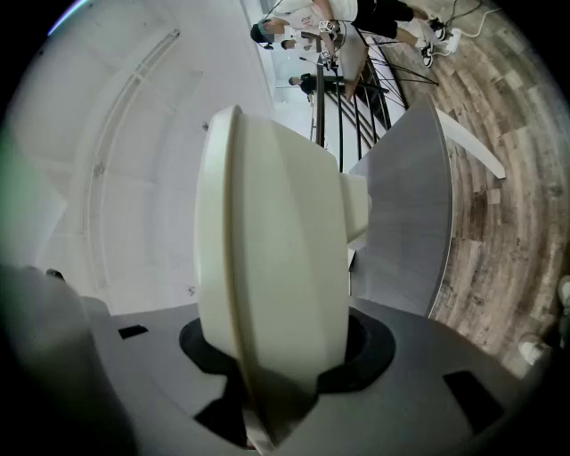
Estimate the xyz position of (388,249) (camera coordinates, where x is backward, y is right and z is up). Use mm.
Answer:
(-469, 420, -93)

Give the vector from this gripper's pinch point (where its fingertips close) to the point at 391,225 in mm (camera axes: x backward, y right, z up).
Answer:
(-363, 438, 59)

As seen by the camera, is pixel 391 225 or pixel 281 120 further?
pixel 281 120

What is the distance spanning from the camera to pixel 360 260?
2.389ft

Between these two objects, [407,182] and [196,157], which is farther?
[196,157]

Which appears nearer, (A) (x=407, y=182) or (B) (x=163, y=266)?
(A) (x=407, y=182)

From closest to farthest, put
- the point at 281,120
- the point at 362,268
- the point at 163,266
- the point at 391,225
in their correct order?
the point at 391,225
the point at 362,268
the point at 163,266
the point at 281,120

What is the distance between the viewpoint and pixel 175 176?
228.1 cm

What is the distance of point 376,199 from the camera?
606 mm

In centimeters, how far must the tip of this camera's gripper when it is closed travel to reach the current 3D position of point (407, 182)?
56.2

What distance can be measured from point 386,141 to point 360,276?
72.8cm

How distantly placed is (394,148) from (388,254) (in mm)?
456

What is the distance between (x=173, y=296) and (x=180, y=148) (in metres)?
3.214

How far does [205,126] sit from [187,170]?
1.230 meters

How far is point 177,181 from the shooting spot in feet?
7.803

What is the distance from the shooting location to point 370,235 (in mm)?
645

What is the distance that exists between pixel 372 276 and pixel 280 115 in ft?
17.947

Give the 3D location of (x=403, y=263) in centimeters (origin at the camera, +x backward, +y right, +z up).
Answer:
(-37.3, 40.6, -12.6)

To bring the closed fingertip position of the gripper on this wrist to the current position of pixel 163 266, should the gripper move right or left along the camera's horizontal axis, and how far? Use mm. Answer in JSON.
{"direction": "left", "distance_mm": 2479}

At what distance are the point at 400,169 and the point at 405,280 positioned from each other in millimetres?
413

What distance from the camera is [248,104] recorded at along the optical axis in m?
3.136

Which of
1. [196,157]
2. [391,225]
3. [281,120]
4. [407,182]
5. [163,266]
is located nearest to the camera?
[407,182]

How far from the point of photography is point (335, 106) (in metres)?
2.516

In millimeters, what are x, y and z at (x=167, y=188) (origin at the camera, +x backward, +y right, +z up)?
(-2146, -2407, 789)

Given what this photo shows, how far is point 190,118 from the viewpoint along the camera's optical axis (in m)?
2.188

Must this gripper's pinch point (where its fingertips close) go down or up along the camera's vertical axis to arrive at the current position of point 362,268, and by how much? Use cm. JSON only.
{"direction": "down", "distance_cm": 18.1}

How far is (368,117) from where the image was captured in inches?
92.86
